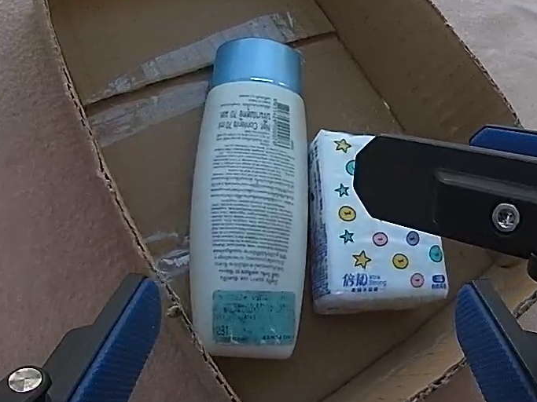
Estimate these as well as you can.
**Question:** What gripper opening do I need for the white lotion bottle? (in cm) A rough figure will do.
**Answer:** 5 centimetres wide.

